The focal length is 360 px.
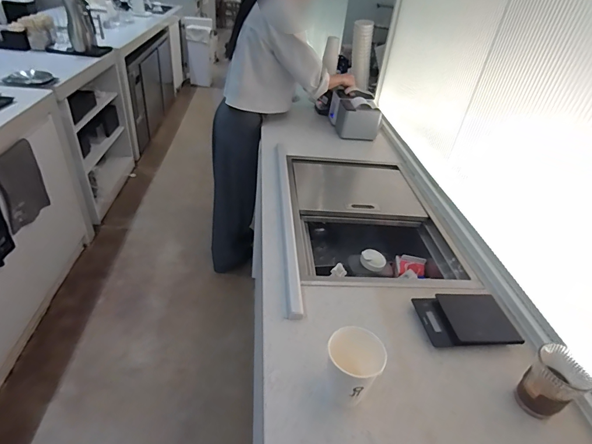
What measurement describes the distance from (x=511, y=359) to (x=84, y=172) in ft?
6.664

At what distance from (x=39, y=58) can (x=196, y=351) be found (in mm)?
1805

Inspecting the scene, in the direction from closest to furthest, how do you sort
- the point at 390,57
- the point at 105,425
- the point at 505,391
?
the point at 505,391
the point at 105,425
the point at 390,57

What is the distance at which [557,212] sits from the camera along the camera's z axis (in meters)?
0.818

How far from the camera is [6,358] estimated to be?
4.373ft

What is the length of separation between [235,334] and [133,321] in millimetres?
466

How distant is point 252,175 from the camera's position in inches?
61.70

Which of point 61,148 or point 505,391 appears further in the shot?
point 61,148

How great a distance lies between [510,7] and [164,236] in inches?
75.77

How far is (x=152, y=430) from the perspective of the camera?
124.6cm

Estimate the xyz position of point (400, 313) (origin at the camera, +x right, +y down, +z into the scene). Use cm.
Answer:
(21.2, 18.6, 73.0)

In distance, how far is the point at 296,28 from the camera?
1.386 metres

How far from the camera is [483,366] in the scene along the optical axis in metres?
0.670

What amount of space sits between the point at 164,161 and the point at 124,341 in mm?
1592

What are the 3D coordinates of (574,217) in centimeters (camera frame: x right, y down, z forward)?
(60.7, -1.1, 78.2)

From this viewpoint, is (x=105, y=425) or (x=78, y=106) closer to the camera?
(x=105, y=425)

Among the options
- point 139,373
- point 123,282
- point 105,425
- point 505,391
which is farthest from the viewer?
point 123,282

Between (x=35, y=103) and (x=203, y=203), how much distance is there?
110.3cm

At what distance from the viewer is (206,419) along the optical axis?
128.1 cm

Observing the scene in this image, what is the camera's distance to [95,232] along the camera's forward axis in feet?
6.673

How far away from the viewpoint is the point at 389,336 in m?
0.689

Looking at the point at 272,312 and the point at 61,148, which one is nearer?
the point at 272,312

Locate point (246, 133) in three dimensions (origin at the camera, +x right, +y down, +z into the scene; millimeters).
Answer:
(-209, -372, 1502)
